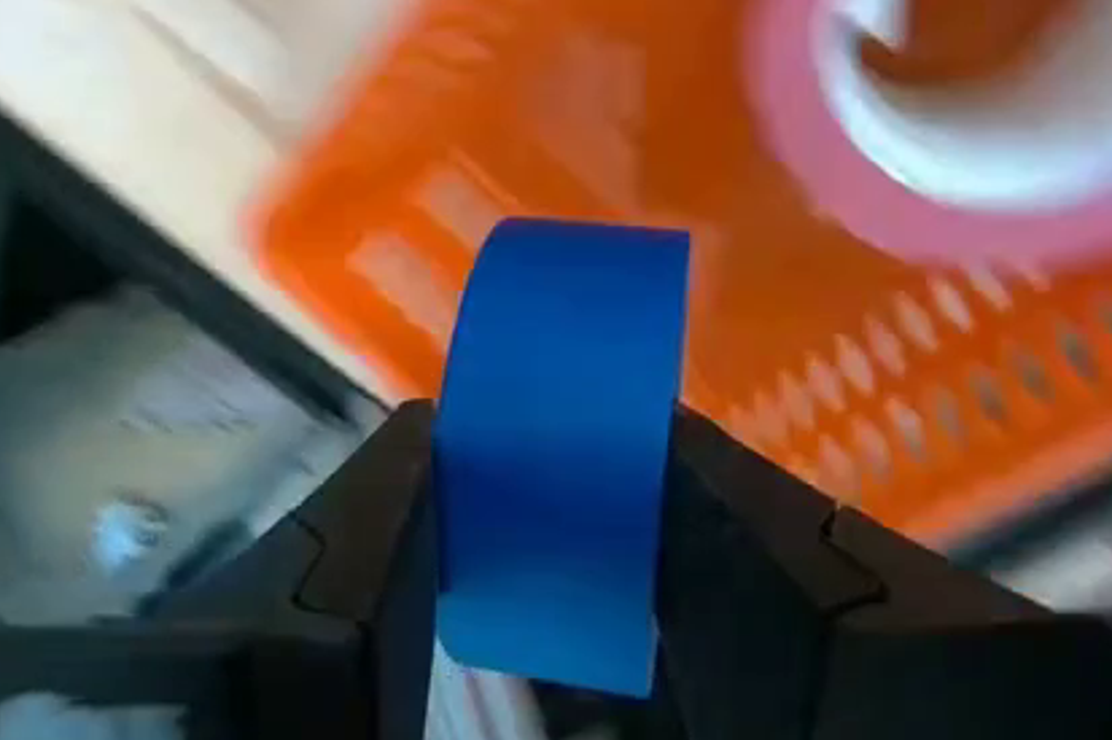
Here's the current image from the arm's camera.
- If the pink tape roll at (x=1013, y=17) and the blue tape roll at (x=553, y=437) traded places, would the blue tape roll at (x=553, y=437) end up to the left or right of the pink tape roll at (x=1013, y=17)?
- Right.
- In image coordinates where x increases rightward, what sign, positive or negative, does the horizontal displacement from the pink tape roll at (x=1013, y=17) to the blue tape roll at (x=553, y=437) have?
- Negative.
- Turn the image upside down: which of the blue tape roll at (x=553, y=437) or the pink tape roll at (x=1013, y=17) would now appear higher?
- The blue tape roll.
